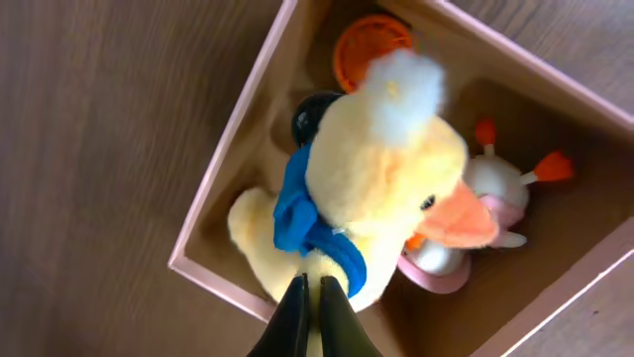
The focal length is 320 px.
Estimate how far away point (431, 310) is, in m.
0.25
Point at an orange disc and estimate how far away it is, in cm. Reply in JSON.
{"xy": [377, 35], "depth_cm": 20.3}
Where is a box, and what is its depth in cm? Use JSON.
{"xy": [476, 321], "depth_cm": 19.9}
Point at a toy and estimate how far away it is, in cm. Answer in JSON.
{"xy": [432, 263], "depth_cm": 21.7}
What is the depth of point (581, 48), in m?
0.20
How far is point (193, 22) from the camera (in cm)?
23.9
